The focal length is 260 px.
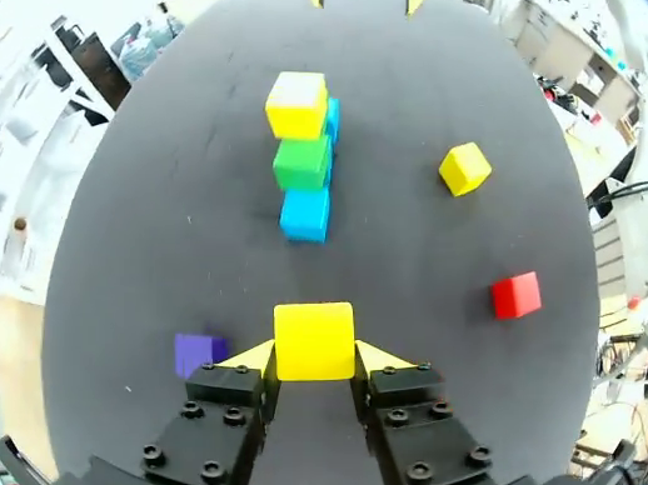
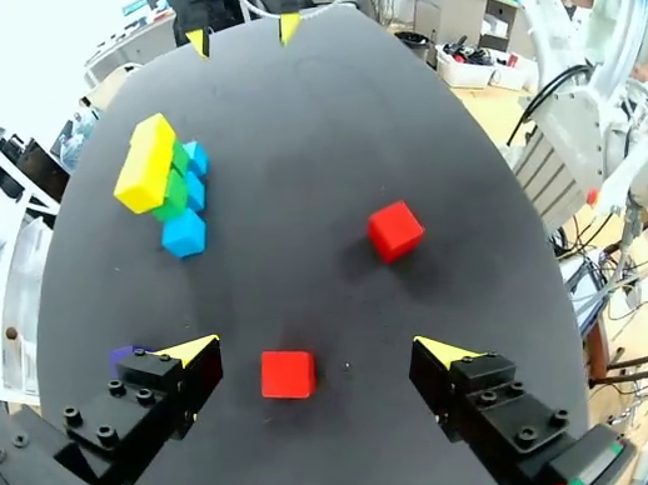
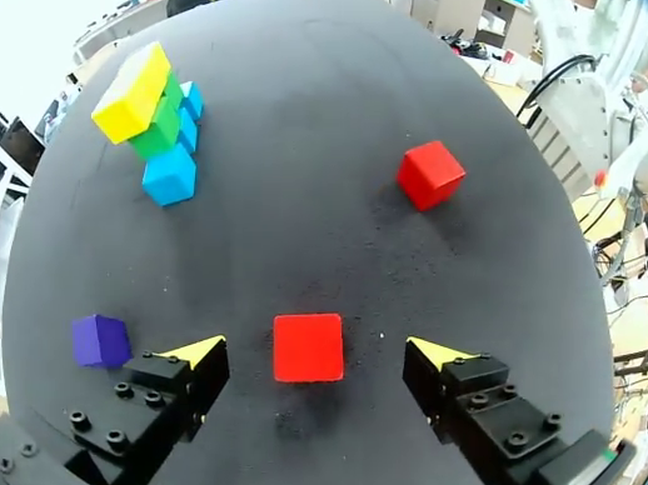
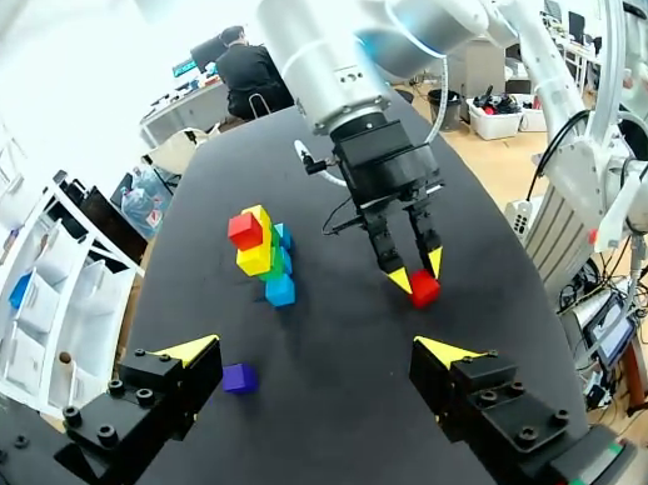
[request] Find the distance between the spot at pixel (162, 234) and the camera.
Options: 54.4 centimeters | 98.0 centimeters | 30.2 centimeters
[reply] 54.4 centimeters
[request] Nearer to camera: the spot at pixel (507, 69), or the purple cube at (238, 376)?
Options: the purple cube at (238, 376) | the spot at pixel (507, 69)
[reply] the purple cube at (238, 376)
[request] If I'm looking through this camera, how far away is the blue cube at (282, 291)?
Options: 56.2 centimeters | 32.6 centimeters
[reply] 32.6 centimeters
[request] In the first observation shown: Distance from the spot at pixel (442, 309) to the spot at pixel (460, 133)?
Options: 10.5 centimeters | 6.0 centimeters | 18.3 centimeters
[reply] 18.3 centimeters
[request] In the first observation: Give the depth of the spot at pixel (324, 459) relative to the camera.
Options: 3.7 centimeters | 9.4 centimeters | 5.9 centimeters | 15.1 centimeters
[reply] 15.1 centimeters
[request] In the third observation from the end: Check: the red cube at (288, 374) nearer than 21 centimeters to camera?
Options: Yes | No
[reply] Yes
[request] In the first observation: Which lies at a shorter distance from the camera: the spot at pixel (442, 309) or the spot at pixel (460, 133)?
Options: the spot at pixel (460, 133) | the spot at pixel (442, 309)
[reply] the spot at pixel (442, 309)
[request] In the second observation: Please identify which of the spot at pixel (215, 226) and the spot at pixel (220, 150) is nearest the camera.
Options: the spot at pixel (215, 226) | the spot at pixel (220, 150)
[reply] the spot at pixel (215, 226)
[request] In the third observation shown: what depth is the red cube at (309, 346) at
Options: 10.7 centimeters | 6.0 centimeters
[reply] 10.7 centimeters
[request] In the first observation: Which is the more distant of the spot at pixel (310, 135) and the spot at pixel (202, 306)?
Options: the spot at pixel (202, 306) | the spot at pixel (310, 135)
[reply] the spot at pixel (202, 306)
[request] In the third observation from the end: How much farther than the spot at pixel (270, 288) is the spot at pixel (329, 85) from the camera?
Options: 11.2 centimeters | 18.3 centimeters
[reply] 11.2 centimeters
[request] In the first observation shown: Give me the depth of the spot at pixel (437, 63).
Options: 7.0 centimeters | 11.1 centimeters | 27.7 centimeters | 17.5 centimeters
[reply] 27.7 centimeters
